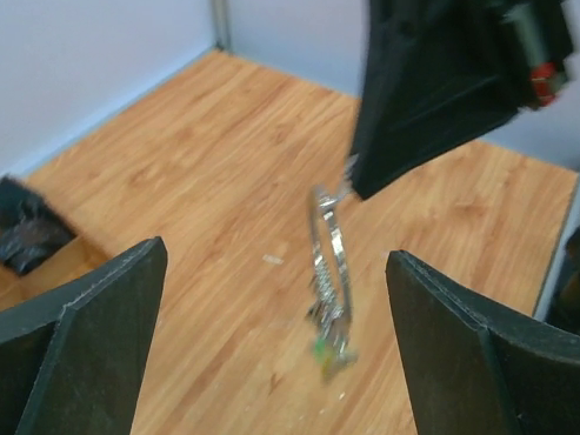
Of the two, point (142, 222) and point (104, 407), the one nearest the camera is point (104, 407).
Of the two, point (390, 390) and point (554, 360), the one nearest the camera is point (554, 360).
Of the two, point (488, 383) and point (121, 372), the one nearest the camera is point (488, 383).
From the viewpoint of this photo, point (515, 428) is 7.0 cm away.
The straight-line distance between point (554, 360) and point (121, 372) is 9.2 cm.
